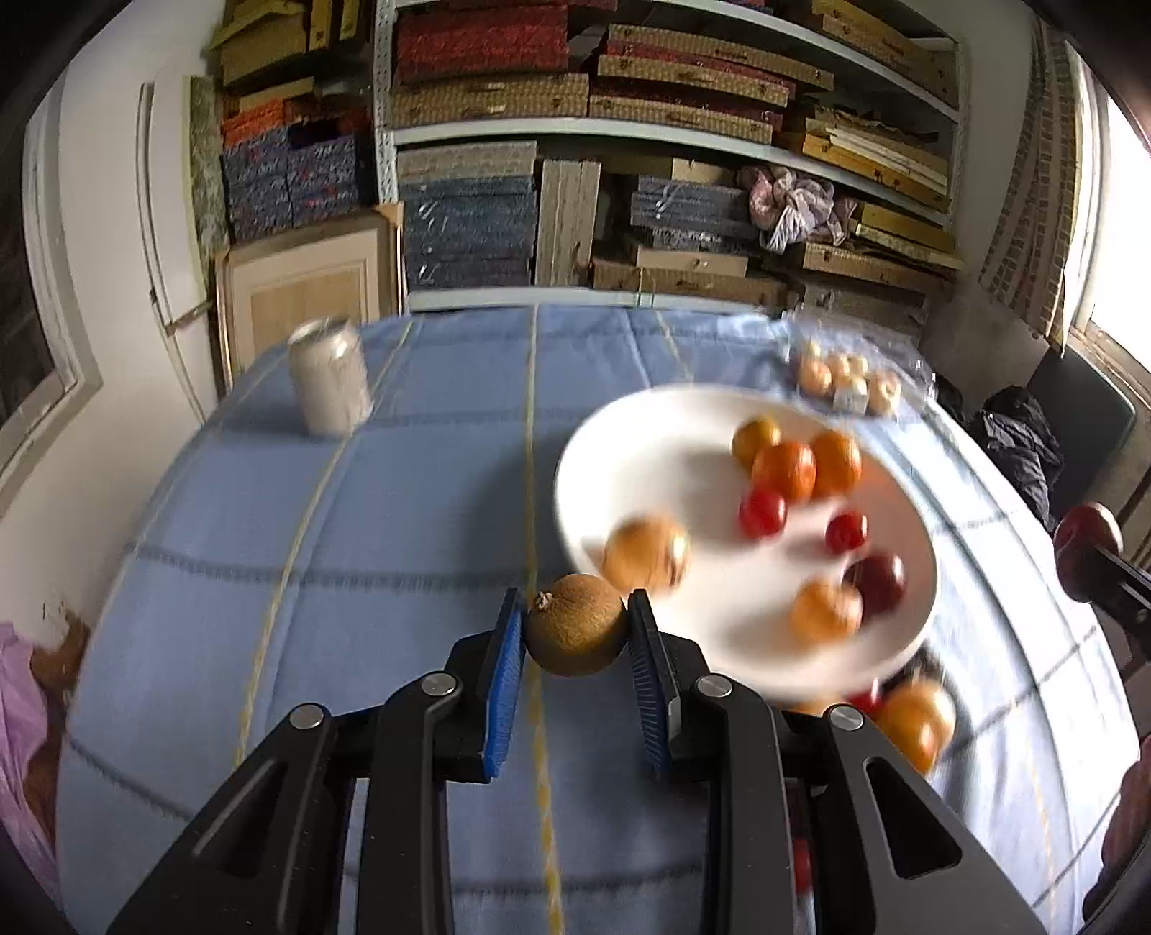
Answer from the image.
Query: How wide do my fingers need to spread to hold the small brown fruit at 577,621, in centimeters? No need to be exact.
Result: approx. 3 cm
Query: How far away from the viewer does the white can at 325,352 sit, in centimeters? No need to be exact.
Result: approx. 29 cm
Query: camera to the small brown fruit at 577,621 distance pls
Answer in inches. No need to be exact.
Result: approx. 4 in
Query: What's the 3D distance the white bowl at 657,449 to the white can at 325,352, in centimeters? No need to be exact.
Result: approx. 27 cm
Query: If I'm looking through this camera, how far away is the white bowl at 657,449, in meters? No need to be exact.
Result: approx. 0.32 m
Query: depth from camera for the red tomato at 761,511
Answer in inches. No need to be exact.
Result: approx. 10 in
